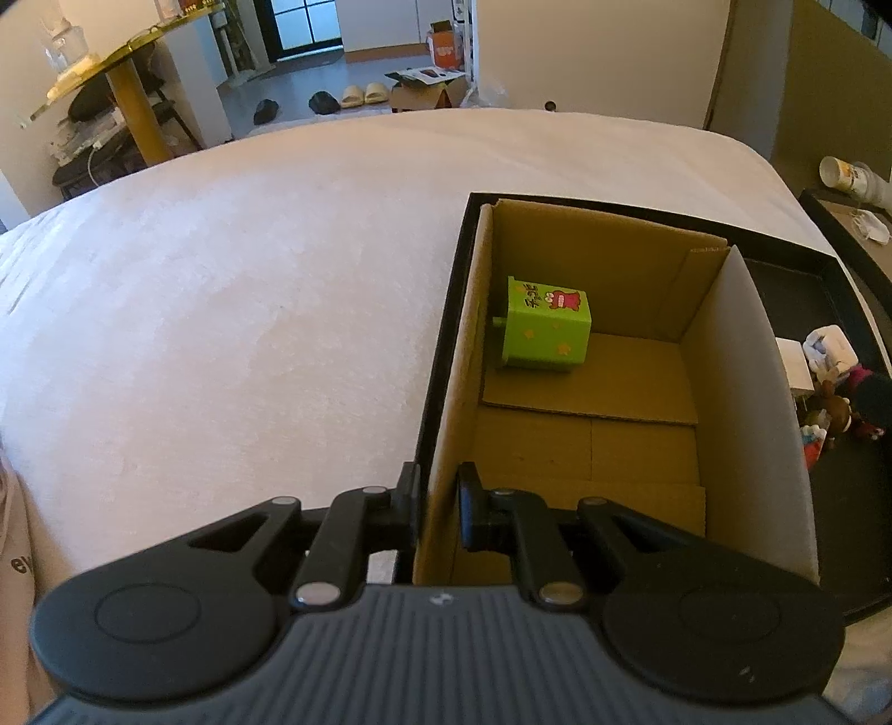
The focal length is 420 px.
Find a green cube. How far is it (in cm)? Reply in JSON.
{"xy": [546, 325], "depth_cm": 21.3}
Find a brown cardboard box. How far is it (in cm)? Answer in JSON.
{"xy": [444, 94], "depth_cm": 117.6}
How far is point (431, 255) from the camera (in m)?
0.332
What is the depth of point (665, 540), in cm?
7.1
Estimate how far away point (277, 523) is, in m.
0.079
